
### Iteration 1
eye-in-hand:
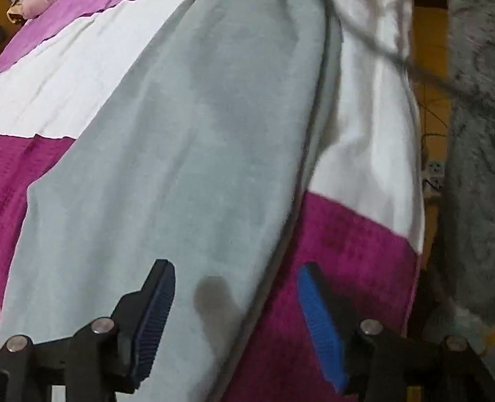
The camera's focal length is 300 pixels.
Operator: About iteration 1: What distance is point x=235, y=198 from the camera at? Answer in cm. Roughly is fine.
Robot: 15 centimeters

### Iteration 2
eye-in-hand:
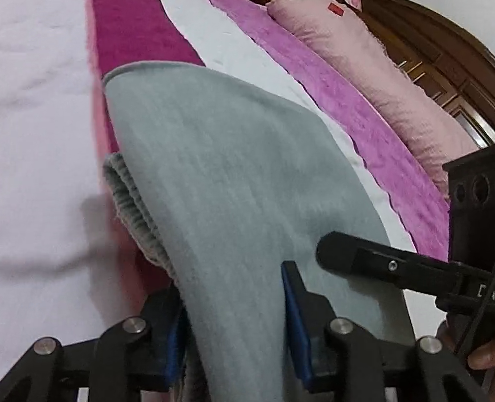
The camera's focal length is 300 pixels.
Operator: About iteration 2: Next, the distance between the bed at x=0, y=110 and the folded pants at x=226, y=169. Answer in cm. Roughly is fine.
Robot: 22 centimeters
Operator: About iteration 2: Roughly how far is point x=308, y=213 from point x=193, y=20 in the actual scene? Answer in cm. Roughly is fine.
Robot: 63 centimeters
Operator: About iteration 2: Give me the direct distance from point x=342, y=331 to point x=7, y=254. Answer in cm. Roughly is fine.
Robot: 17 centimeters
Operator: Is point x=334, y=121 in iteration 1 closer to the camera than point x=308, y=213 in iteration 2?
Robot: Nope
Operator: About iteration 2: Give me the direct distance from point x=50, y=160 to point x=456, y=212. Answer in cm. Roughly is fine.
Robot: 31 centimeters
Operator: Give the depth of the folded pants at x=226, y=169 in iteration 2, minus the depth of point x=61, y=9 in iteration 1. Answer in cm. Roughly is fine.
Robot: -56 centimeters
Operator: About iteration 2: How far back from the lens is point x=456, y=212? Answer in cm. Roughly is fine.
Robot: 19 centimeters
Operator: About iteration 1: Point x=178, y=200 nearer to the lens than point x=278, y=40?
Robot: Yep
